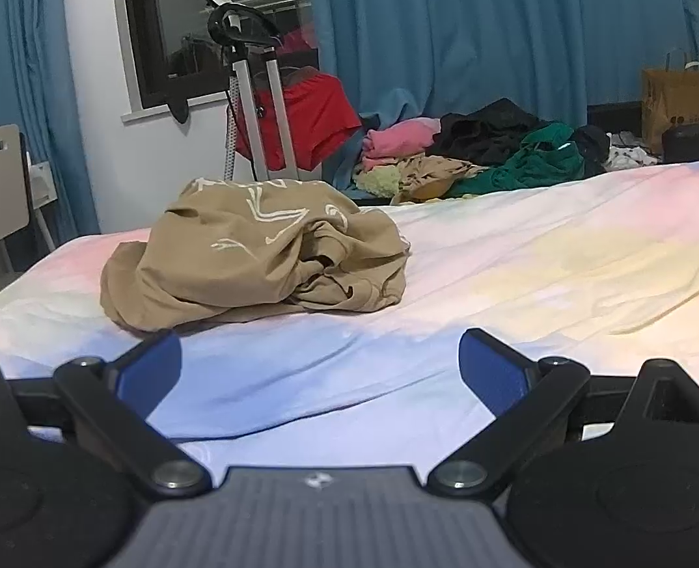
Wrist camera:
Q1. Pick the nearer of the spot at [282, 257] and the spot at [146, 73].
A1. the spot at [282, 257]

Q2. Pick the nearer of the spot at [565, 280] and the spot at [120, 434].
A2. the spot at [120, 434]

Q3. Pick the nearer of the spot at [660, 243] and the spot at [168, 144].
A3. the spot at [660, 243]

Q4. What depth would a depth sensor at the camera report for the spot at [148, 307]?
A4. 0.441 m

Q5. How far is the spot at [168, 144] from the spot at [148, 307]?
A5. 1.505 m

